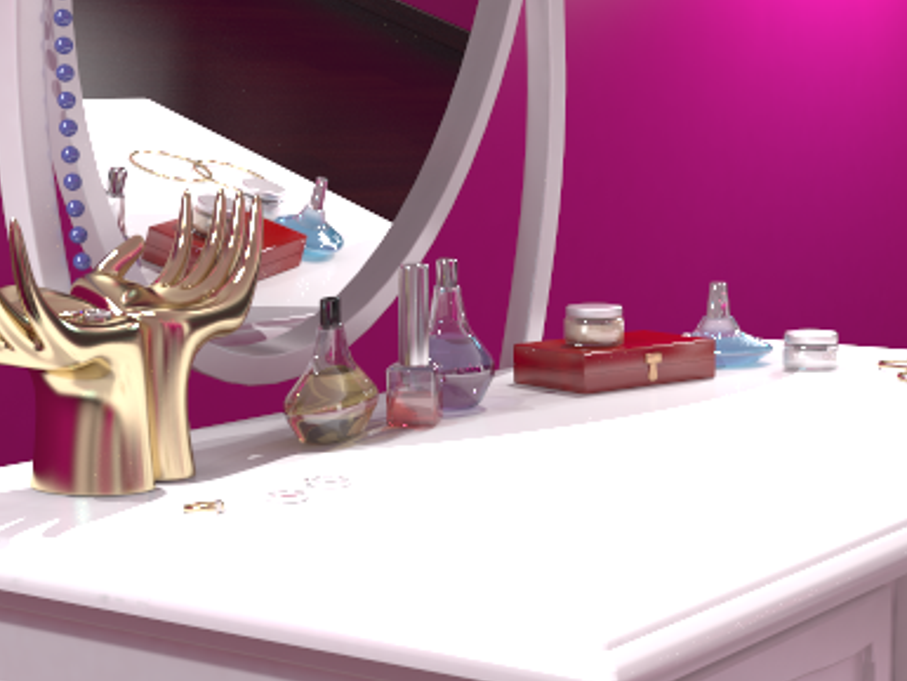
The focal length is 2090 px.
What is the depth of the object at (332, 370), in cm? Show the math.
Edges: (339, 300), (294, 432)
Actual size: about 8.0 cm
Size in the image = sqrt((339 - 294)^2 + (432 - 300)^2) = 139 px
Distance from the camera = focal length * actual size / size in the image = 2090 * 8.0 / 139 = 120.3 cm
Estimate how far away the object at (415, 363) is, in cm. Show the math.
Edges: (414, 263), (413, 427)
Actual size: about 9.8 cm
Size in the image = sqrt((414 - 413)^2 + (427 - 263)^2) = 164 px
Distance from the camera = focal length * actual size / size in the image = 2090 * 9.8 / 164 = 124.9 cm
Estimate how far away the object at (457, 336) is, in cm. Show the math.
Edges: (437, 261), (473, 408)
Actual size: about 9.5 cm
Size in the image = sqrt((473 - 437)^2 + (408 - 261)^2) = 151 px
Distance from the camera = focal length * actual size / size in the image = 2090 * 9.5 / 151 = 131.5 cm
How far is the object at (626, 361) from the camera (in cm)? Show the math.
Edges: (513, 372), (715, 352)
Actual size: about 14.0 cm
Size in the image = sqrt((715 - 513)^2 + (372 - 352)^2) = 203 px
Distance from the camera = focal length * actual size / size in the image = 2090 * 14.0 / 203 = 144.1 cm
